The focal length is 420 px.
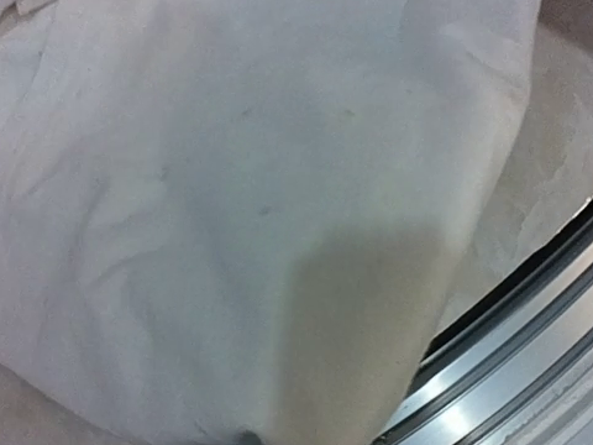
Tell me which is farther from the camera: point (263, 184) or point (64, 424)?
point (64, 424)

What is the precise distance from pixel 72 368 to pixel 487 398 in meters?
0.201

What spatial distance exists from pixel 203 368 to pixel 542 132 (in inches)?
7.51

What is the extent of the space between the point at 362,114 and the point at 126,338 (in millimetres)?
136

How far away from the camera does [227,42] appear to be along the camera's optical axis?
0.176 metres

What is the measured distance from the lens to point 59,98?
0.183 m

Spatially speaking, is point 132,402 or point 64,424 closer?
point 132,402

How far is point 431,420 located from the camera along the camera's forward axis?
7.05 inches

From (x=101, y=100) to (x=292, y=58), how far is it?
0.092 m

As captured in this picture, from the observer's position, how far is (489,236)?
0.589 ft

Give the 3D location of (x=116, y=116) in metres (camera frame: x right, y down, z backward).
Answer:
(-0.084, -0.050, -0.181)

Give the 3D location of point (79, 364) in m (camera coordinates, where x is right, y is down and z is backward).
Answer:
(-0.103, 0.065, -0.172)

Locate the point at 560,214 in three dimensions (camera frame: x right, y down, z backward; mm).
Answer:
(129, -5, -178)

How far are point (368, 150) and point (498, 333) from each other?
0.107 metres

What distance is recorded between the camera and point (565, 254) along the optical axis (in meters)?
0.177

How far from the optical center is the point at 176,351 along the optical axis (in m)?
0.164

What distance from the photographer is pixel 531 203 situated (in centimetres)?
17.9

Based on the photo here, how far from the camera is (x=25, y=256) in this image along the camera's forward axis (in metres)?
0.180

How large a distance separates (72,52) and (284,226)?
0.144 meters

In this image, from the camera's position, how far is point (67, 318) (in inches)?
6.88
